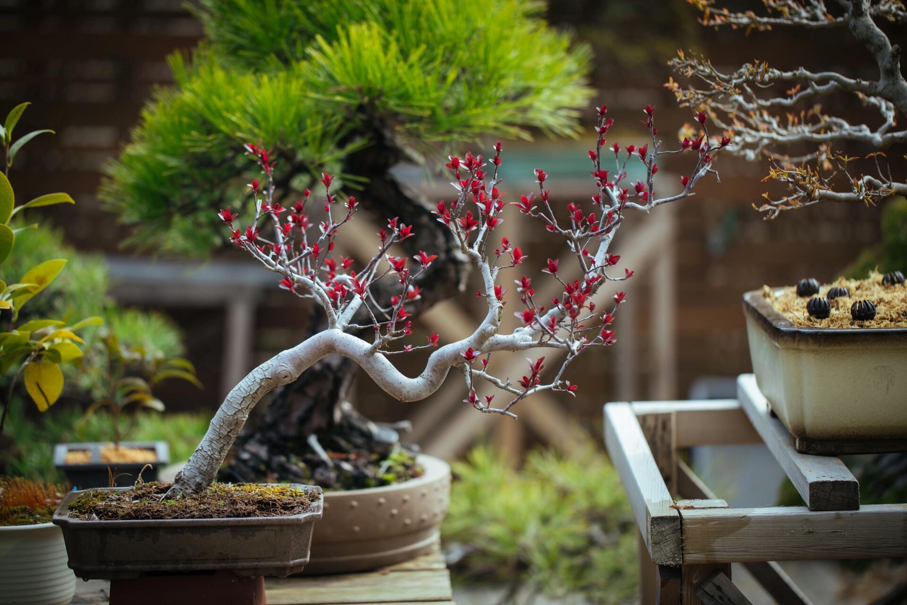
max dimension of the bonsai tree with red leaves at (400,273)	57.1 cm
the rectangular brown ceramic pot at (188,543) major axis length	21.8 cm
farthest of the rectangular brown ceramic pot at (188,543) and the round beige ceramic pot at (381,522)	the round beige ceramic pot
Euclidean distance the wooden plank at (642,484) to the bonsai tree with red leaves at (400,273)	31.9 cm
